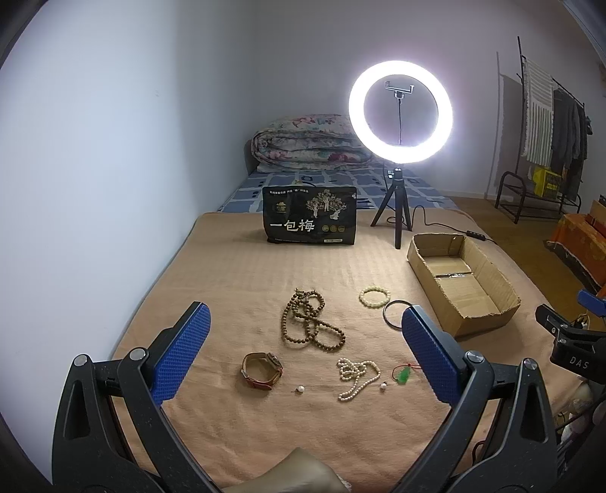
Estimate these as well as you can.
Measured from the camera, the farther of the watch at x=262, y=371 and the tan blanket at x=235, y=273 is the tan blanket.
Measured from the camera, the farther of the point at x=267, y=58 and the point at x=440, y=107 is the point at x=267, y=58.
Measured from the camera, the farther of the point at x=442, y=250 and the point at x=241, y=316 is the point at x=442, y=250.
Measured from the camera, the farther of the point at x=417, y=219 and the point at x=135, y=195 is the point at x=417, y=219.
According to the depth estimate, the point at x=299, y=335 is 36.3 centimetres from the camera.
